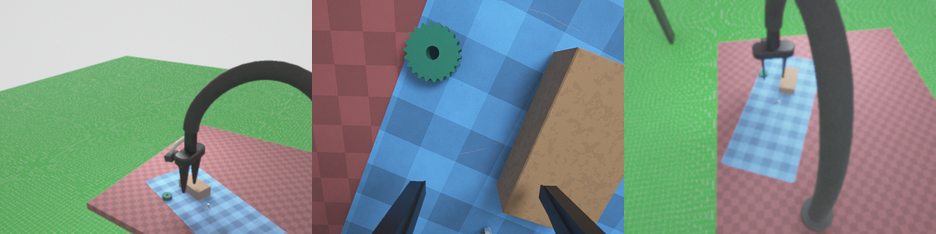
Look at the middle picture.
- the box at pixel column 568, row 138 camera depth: 12.0 cm
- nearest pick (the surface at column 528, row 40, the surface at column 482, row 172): the surface at column 528, row 40
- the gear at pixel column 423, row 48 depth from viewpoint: 13.0 cm
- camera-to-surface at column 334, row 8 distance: 13.9 cm
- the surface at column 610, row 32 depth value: 13.9 cm
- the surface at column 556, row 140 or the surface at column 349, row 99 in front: the surface at column 556, row 140
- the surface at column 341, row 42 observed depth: 14.4 cm
